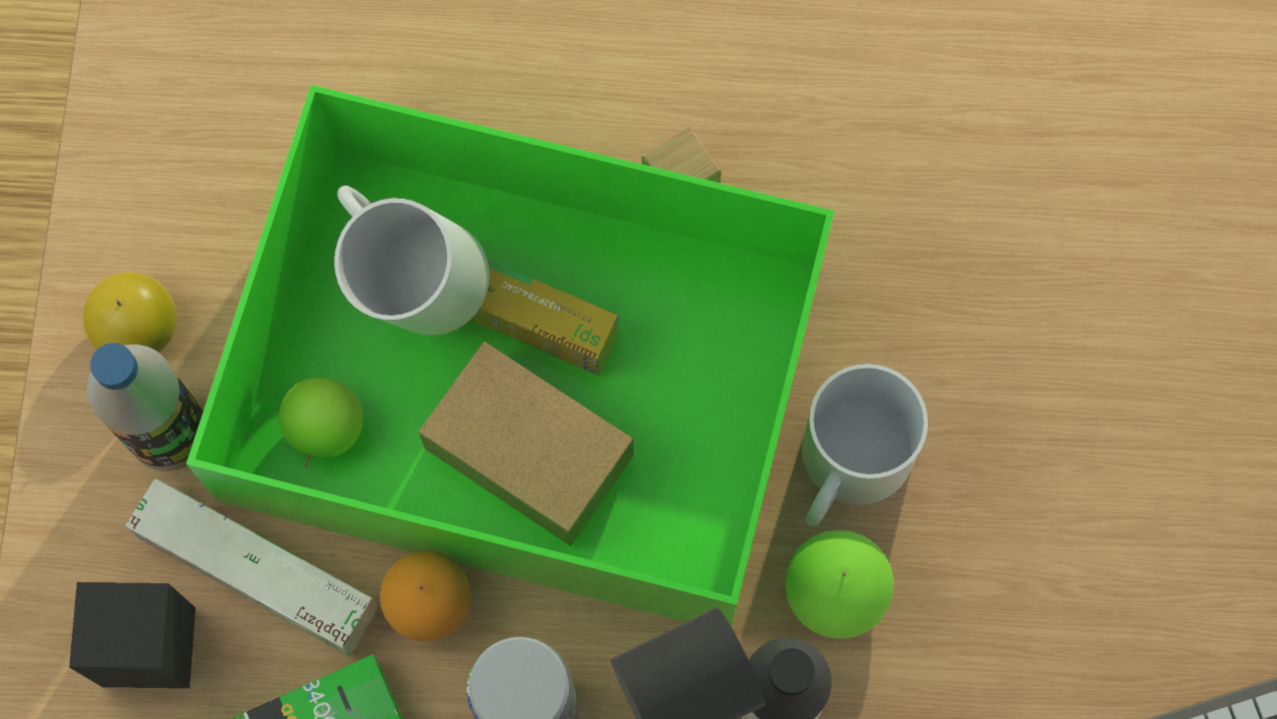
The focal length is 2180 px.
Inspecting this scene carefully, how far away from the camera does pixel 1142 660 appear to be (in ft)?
5.310

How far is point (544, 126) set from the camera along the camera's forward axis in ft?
5.717

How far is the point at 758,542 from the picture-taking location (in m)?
1.645

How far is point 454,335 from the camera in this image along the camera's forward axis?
169.0 cm

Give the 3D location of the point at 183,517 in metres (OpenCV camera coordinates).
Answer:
(-0.336, 0.117, 1.610)

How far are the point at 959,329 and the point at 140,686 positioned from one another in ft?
2.217

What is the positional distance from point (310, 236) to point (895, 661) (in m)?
0.559

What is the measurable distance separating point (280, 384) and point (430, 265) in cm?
15.2

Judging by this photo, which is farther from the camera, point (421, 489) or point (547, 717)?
point (421, 489)

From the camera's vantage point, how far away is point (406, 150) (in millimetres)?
1690

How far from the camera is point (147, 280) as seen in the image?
65.05 inches

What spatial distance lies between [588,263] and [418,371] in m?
0.157

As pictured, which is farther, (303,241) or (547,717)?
(303,241)

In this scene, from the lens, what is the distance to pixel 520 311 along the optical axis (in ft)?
5.407

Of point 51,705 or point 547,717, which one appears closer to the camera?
point 547,717

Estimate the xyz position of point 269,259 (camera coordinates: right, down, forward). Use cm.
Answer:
(-27.2, -7.4, 161.1)

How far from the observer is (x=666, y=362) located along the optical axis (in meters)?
1.683
